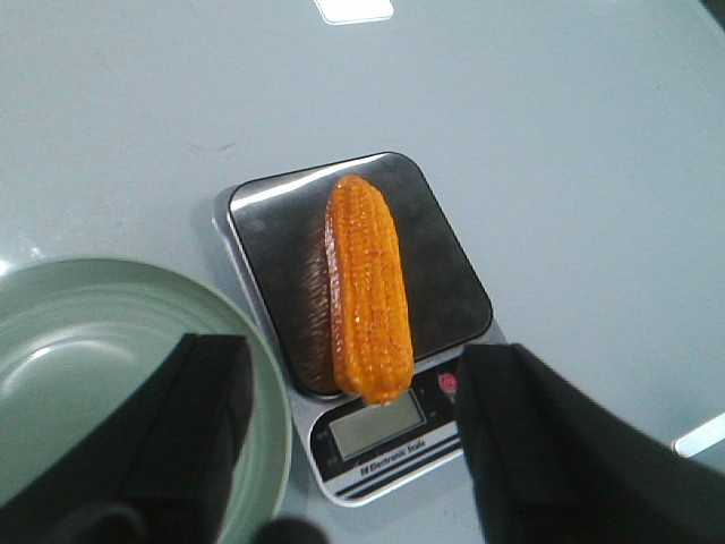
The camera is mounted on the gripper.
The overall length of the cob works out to 131 mm.
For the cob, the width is 40 mm.
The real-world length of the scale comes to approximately 193 mm.
